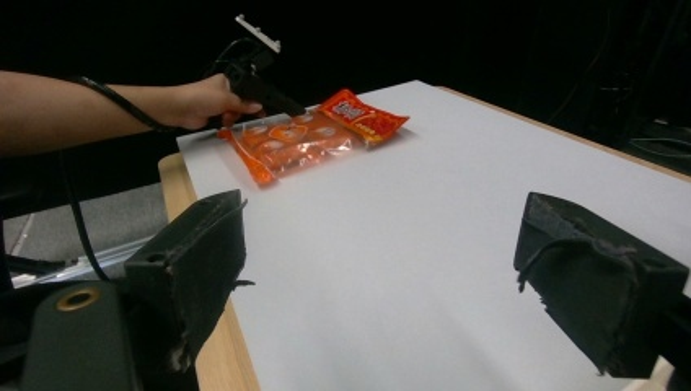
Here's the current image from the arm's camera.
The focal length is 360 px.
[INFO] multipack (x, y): [290, 142]
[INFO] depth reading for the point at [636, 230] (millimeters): 343
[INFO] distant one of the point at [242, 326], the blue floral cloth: Not visible
